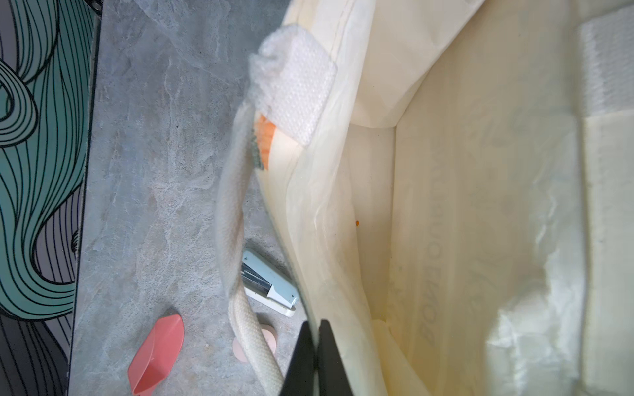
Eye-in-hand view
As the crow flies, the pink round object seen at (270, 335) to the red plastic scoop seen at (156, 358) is 15.1 cm.
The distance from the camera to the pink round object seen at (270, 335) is 31.2 cm.
